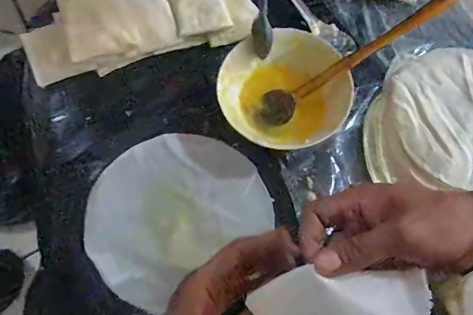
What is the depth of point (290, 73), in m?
0.443
